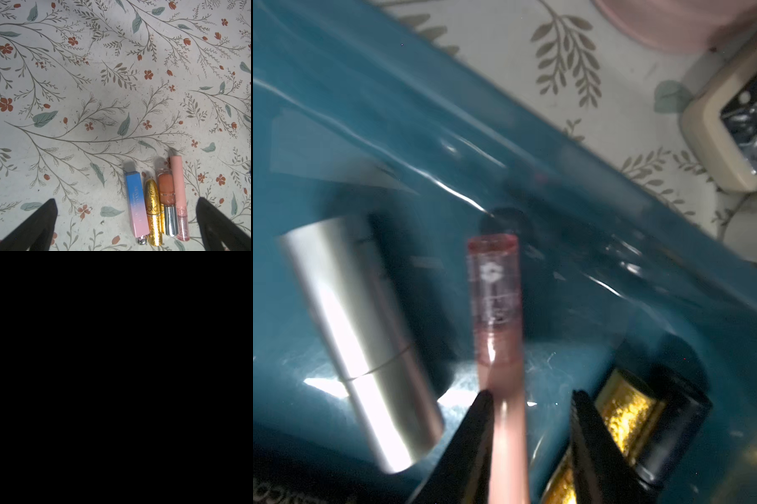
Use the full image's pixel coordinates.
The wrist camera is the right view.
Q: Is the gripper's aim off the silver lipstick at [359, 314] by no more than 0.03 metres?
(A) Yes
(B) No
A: (B) No
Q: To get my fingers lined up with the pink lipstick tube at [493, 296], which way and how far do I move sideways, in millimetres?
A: 14 millimetres to the left.
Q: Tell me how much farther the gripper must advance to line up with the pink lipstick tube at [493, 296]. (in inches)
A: 0.4 inches.
